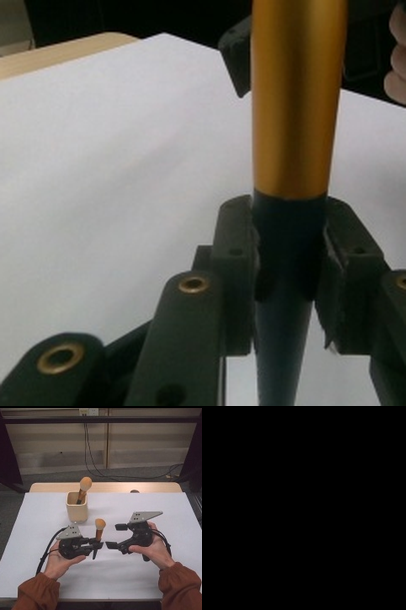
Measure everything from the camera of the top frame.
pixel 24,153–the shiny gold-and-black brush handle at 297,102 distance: 0.285 m
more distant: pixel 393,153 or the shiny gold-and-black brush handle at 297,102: pixel 393,153
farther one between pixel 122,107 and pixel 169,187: pixel 122,107
